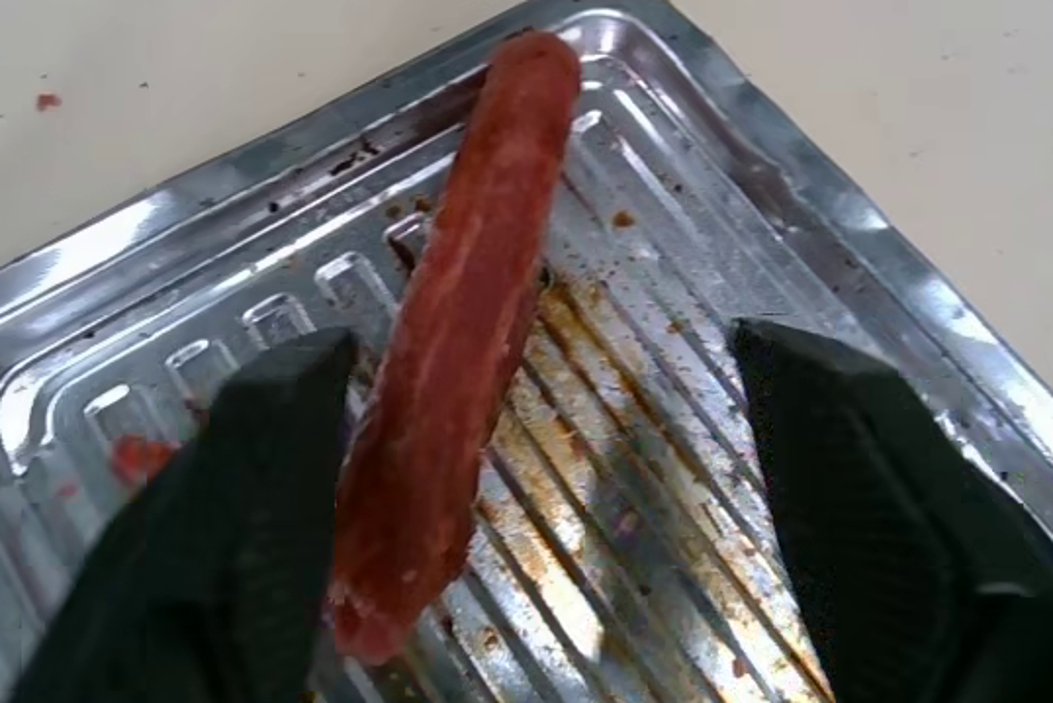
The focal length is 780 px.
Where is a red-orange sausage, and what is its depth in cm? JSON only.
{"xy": [455, 343], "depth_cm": 10.8}
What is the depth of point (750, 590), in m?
0.121
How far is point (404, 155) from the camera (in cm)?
14.1
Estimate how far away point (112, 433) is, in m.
0.121
